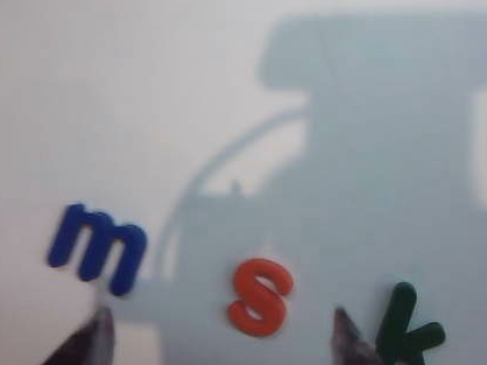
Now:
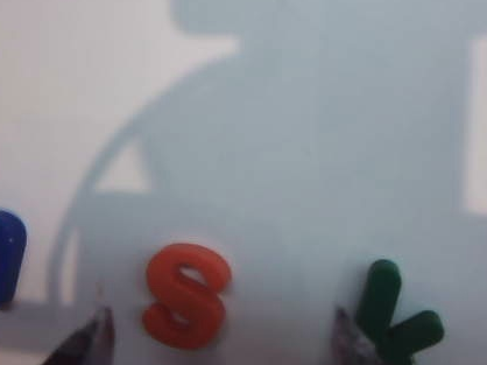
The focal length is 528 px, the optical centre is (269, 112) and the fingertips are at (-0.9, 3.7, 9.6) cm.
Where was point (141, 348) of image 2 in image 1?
[224, 334]
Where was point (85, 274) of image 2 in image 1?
[185, 270]
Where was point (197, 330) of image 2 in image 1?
[266, 323]
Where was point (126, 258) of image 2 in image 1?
[218, 264]
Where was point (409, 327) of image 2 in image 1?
[420, 332]
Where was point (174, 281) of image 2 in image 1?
[253, 286]
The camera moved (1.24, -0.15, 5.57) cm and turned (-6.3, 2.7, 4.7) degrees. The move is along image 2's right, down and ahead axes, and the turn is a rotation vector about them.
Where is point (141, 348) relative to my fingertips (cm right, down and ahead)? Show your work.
Same point in image 1: (224, 334)
Lens distortion: small
With the camera's turn undone = (224, 334) rotated by (6.3, -2.7, -4.7) degrees = (216, 273)
Shift in x = 216 − 141 = 75 px
Pixels from centre = 216 − 269 = -53 px
Depth = (focal length × move right − pixels from centre × move ahead) ÷ shift = (528 × 1.24 − (-53) × 5.57) ÷ 75 = (654.72 − (-295.21)) ÷ 75 = 949.93 ÷ 75 = 12.7 cm
Right of the camera = (x − centre x) × depth ÷ focal length = (141 − 269) × 12.7 ÷ 528 = -3.1 cm
Down from the camera = (y − centre y) × depth ÷ focal length = (348 − 112) × 12.7 ÷ 528 = 5.7 cm
From the fingertips = (right, down, depth) − fingertips = (-3.1, 5.7, 12.7) − (-0.9, 3.7, 9.6) = (-2.2, 2.0, 3.1) cm
Between the fingers? no
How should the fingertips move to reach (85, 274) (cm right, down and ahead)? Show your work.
Same point in image 1: (185, 270)
Lens distortion: small
With the camera's turn undone = (185, 270) rotated by (6.3, -2.7, -4.7) degrees = (173, 217)
Shift in x = 173 − 85 = 88 px
Pixels from centre = 173 − 269 = -96 px
Depth = (focal length × move right − pixels from centre × move ahead) ÷ shift = (528 × 1.24 − (-96) × 5.57) ÷ 88 = (654.72 − (-534.72)) ÷ 88 = 1189.44 ÷ 88 = 13.5 cm
Right of the camera = (x − centre x) × depth ÷ focal length = (85 − 269) × 13.5 ÷ 528 = -4.7 cm
Down from the camera = (y − centre y) × depth ÷ focal length = (274 − 112) × 13.5 ÷ 528 = 4.1 cm
From the fingertips = (right, down, depth) − fingertips = (-4.7, 4.1, 13.5) − (-0.9, 3.7, 9.6) = (-3.8, 0.4, 3.9) cm
Between the fingers? no
